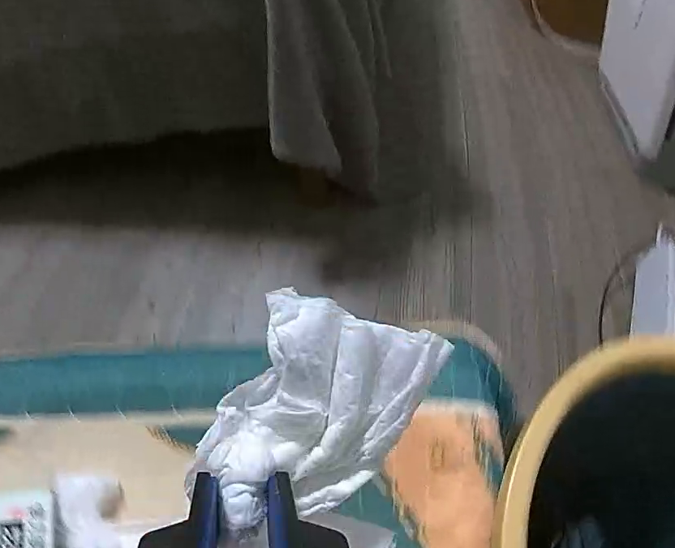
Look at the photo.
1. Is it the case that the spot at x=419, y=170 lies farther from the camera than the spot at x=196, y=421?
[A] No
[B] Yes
B
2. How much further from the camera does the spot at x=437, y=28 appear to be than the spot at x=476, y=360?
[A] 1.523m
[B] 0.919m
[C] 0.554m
B
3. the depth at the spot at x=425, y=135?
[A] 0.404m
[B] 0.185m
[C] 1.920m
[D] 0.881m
D
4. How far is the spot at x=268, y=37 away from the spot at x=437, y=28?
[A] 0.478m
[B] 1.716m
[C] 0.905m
C
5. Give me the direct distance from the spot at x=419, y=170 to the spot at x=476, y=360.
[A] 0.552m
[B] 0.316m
A
